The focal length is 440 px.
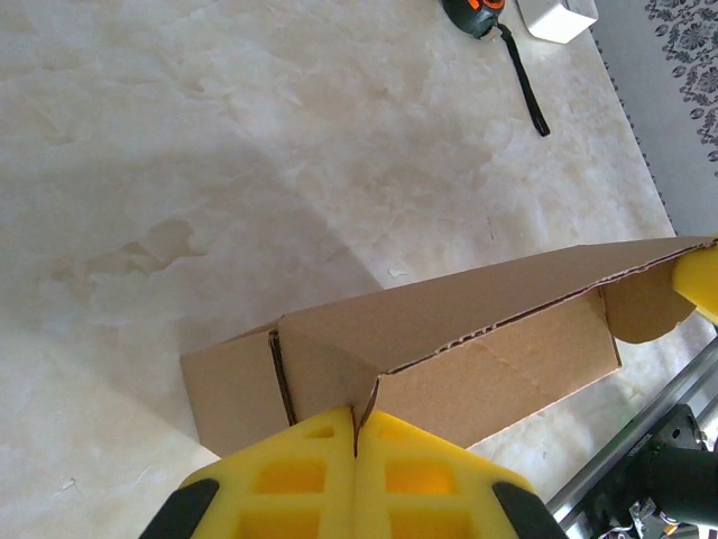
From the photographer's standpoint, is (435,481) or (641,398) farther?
(641,398)

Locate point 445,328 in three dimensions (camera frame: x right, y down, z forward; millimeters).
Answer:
(21, 12, 98)

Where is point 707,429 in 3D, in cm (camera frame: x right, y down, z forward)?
(40.0, 17.5, 49.1)

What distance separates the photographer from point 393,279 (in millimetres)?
327

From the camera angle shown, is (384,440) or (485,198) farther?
(485,198)

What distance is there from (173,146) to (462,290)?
216mm

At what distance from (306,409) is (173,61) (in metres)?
0.26

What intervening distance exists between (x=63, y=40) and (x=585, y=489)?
0.50 meters

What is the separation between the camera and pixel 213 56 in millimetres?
297

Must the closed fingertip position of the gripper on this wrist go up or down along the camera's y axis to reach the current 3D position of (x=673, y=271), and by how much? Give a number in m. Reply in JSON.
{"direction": "up", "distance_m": 0.035}

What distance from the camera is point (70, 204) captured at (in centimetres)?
23.6

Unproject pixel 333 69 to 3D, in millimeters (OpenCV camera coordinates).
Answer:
(-14, -160, 345)

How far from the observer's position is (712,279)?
146mm

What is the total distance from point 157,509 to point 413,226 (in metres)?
0.25

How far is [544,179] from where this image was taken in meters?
0.45

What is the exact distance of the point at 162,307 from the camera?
247 millimetres

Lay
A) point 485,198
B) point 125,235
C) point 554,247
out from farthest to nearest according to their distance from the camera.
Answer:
1. point 554,247
2. point 485,198
3. point 125,235

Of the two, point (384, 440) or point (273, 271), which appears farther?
point (273, 271)

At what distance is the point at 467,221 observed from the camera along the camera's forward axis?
0.38 meters

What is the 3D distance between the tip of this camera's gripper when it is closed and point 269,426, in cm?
4.9

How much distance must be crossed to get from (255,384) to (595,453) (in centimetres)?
37.7

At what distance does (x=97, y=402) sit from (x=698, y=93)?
2.380 ft

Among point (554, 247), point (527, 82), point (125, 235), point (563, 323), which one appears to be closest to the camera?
point (563, 323)

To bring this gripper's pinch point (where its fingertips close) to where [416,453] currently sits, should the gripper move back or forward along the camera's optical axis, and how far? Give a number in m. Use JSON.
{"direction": "back", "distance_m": 0.021}

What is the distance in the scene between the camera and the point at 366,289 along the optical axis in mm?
314

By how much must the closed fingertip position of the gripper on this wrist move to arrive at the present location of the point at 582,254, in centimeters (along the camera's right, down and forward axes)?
(7.9, -4.1, 5.8)

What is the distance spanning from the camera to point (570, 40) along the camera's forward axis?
53.8 centimetres
